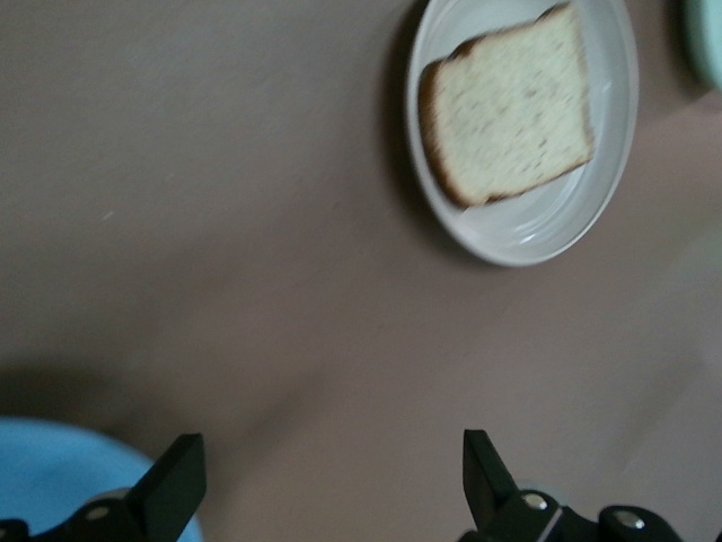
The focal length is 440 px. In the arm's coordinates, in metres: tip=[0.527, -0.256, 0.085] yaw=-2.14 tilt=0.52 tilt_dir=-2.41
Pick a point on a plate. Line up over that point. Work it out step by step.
Plate: at (522, 230)
Spot straight below the gripper: (264, 355)
Gap right in the picture ≈ 0.186 m
Gap up in the picture ≈ 0.057 m
Picture right, in the arm's axes = (cos(yaw), sin(yaw)) = (cos(-2.14), sin(-2.14)) = (-0.539, -0.842)
Picture up, in the arm's axes = (-sin(yaw), cos(yaw)) = (0.842, -0.539)
Move = gap right × picture right + gap up × picture up = 0.186 × (-0.539, -0.842) + 0.057 × (0.842, -0.539) = (-0.052, -0.187) m
Target = tip + move = (0.527, -0.256) + (-0.052, -0.187) = (0.475, -0.443) m
Length of the move = √((-0.052)² + (-0.187)²) = 0.194 m
Already lined up (within 0.02 m)? 0.194 ≥ 0.02, so no
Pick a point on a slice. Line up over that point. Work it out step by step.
Slice: at (502, 104)
Spot straight below the gripper: (264, 355)
Gap right in the picture ≈ 0.157 m
Gap up in the picture ≈ 0.139 m
Picture right, in the arm's axes = (cos(yaw), sin(yaw)) = (cos(-2.14), sin(-2.14)) = (-0.539, -0.842)
Picture up, in the arm's axes = (-sin(yaw), cos(yaw)) = (0.842, -0.539)
Move = gap right × picture right + gap up × picture up = 0.157 × (-0.539, -0.842) + 0.139 × (0.842, -0.539) = (0.032, -0.207) m
Target = tip + move = (0.527, -0.256) + (0.032, -0.207) = (0.559, -0.463) m
Length of the move = √(0.032² + (-0.207)²) = 0.209 m
Already lined up (within 0.02 m)? 0.209 ≥ 0.02, so no
